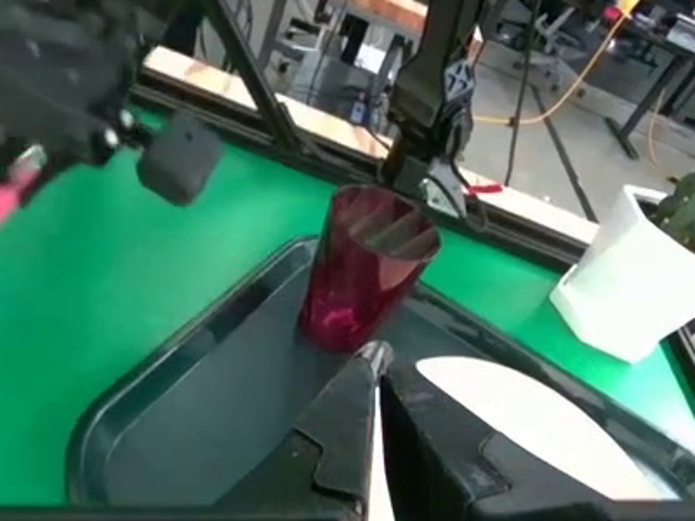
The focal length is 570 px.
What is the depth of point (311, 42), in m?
2.64
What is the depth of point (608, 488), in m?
0.42
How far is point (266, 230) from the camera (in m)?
0.55
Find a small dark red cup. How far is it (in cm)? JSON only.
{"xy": [381, 256], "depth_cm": 38.2}
